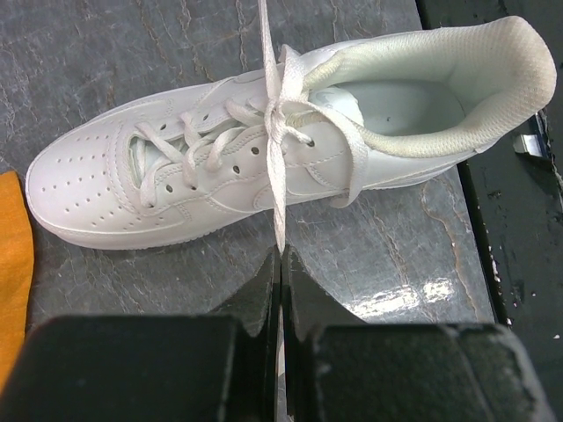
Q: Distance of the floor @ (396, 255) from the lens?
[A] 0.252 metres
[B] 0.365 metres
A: A
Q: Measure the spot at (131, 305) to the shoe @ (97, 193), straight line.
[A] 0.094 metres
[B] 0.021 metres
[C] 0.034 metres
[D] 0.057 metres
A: A
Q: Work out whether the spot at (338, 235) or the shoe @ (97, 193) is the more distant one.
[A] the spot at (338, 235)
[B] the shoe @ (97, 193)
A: A
